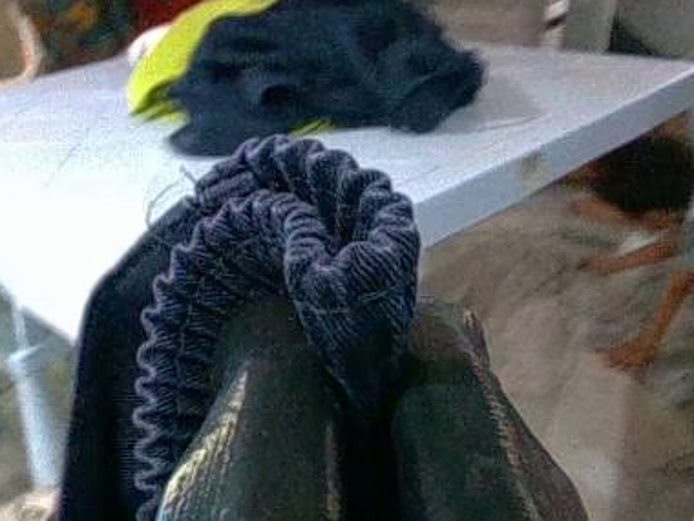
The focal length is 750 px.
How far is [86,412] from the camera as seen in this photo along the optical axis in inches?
4.50

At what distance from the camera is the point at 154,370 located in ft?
0.333

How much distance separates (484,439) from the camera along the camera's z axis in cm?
6.3

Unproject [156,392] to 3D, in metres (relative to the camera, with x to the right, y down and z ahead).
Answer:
(-0.027, 0.019, 0.103)

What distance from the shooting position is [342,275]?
0.066 metres

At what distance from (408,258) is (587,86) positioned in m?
0.810

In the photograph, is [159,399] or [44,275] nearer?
[159,399]

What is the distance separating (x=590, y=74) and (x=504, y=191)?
0.345 m

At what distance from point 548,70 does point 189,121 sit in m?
0.441

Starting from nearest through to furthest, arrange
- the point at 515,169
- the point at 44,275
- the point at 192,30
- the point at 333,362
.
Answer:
the point at 333,362 < the point at 44,275 < the point at 515,169 < the point at 192,30

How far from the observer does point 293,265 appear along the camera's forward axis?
0.071m

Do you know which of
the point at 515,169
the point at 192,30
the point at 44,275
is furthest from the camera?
the point at 192,30

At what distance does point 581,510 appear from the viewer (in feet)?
0.209

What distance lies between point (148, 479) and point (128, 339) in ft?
0.071

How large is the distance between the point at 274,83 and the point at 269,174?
0.595m

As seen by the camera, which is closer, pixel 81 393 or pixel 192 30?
pixel 81 393

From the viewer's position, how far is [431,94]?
683 millimetres

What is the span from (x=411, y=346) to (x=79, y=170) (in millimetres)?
641

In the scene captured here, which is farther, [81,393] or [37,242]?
[37,242]

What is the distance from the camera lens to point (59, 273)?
1.552ft

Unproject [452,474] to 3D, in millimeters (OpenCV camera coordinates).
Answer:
(8, 17, 60)

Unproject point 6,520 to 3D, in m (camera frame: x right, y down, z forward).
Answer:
(-0.561, 0.428, 1.169)

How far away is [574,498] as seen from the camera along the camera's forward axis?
6.4cm
